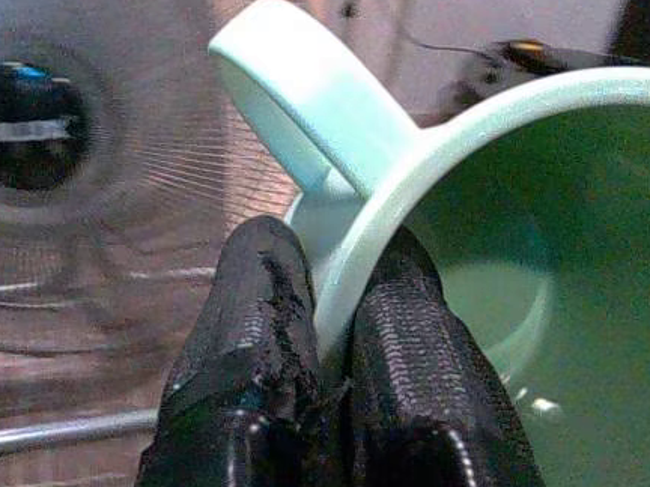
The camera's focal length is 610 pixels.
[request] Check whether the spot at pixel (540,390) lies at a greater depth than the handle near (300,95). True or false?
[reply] True
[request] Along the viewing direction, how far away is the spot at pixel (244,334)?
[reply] Roughly 2.5 in
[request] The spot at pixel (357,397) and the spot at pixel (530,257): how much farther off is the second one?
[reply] Roughly 2.8 in
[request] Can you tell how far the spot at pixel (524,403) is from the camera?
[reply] Roughly 5.7 in
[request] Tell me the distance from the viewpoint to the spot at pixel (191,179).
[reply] Roughly 17.6 in
